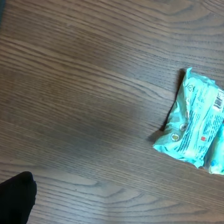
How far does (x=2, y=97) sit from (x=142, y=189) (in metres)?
0.243

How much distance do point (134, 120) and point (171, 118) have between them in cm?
5.3

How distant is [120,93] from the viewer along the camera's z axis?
289 millimetres

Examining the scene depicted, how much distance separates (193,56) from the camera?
0.278 meters

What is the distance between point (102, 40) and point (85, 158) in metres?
0.171

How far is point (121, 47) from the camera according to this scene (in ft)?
0.919

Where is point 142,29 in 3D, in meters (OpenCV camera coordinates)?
(0.043, -0.114, 0.276)

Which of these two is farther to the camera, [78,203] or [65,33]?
[78,203]

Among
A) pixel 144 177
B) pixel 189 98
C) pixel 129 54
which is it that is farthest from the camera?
pixel 144 177

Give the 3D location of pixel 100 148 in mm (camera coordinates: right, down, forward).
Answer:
(-15, 54, 302)

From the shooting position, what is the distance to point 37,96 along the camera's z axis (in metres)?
0.294

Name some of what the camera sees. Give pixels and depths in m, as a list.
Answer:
- teal packet (193, 118): 0.261 m

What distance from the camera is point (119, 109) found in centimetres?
29.2

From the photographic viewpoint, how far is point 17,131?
0.302m

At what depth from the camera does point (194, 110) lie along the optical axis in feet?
0.855

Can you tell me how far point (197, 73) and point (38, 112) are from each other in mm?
233

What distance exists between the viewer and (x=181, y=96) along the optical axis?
0.270 m

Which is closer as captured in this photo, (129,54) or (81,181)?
(129,54)
